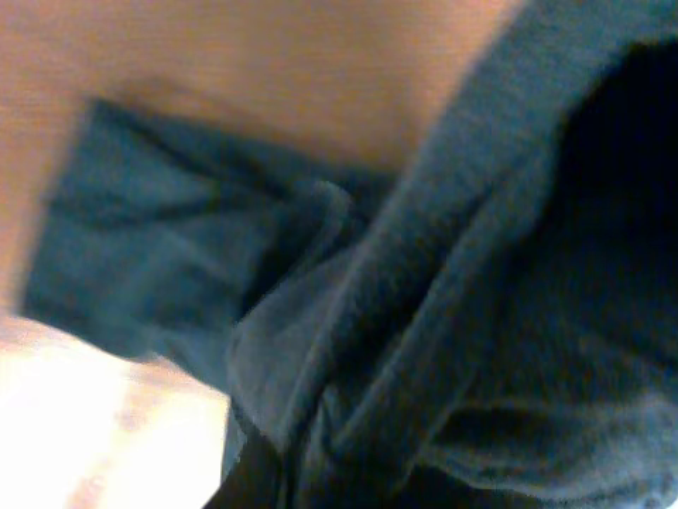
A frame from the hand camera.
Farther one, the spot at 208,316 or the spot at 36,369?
spot at 36,369
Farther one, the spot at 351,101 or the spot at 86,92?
spot at 86,92
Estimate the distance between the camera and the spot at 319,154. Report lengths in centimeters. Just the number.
26.9
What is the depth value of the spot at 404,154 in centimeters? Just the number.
25.7
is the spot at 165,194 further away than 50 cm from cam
No
